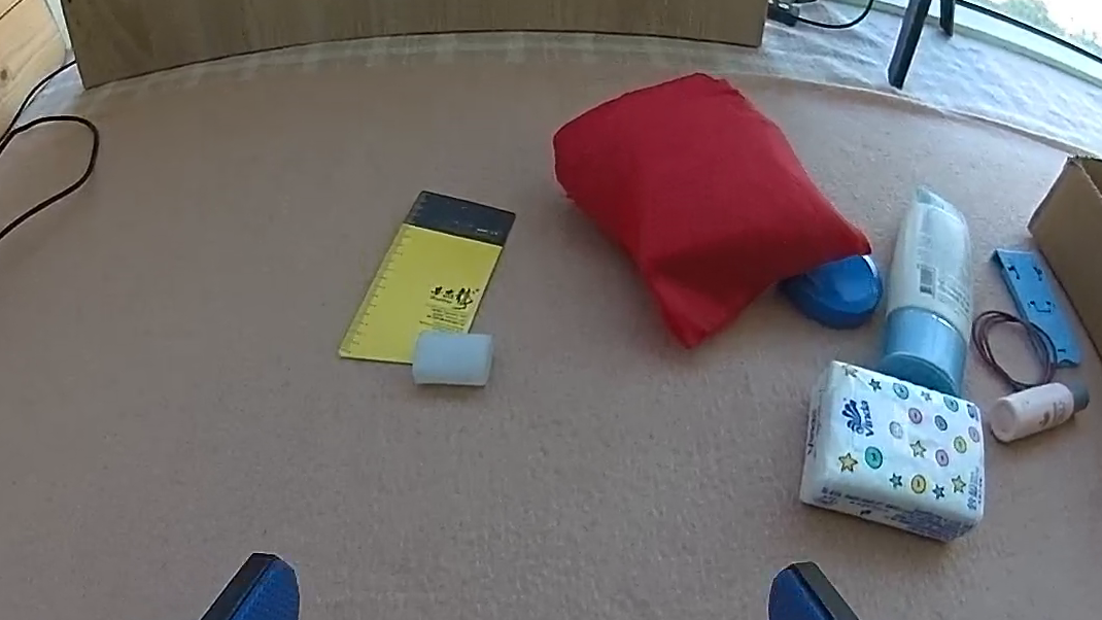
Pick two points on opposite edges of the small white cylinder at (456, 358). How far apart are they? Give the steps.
Physical size ≈ 3.1 cm
Edge pixels: (413, 357), (491, 359)
Apparent size = √((491 − 413)² + (359 − 357)²) = 78 px
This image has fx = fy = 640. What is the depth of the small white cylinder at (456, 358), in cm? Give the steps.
Depth = focal length × physical size ÷ apparent size = 640 × 3.1 ÷ 78 = 25.4 cm
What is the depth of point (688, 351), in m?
0.259
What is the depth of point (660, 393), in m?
0.249
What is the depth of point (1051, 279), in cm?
29.0
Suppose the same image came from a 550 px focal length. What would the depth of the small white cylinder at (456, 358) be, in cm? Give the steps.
Depth = focal length × physical size ÷ apparent size = 550 × 3.1 ÷ 78 = 21.9 cm
